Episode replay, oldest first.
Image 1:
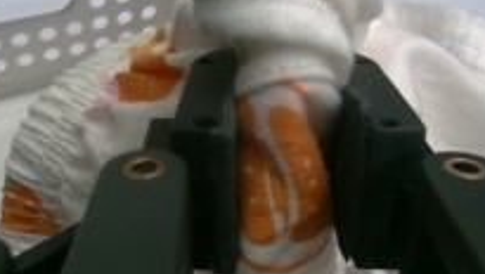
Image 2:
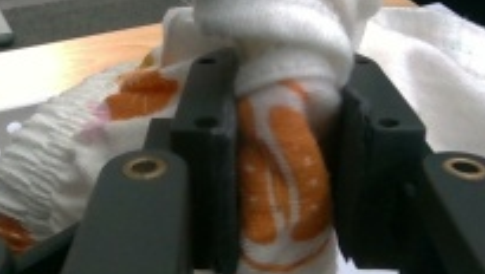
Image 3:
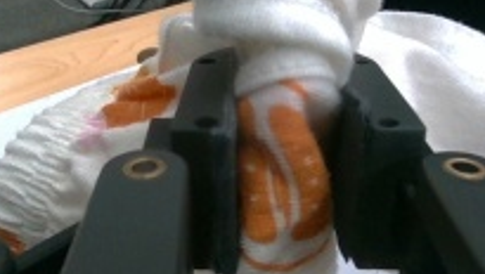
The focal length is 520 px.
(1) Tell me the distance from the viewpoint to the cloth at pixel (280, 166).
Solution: approx. 9.2 centimetres
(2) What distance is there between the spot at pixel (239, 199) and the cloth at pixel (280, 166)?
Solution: approx. 0.9 centimetres
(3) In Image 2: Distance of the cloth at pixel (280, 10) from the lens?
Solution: approx. 9.3 centimetres
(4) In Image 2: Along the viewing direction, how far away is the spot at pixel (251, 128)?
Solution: approx. 9.4 centimetres
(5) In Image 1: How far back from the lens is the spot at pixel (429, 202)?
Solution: approx. 7.6 centimetres
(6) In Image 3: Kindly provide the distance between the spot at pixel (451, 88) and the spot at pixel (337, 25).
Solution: approx. 5.0 centimetres
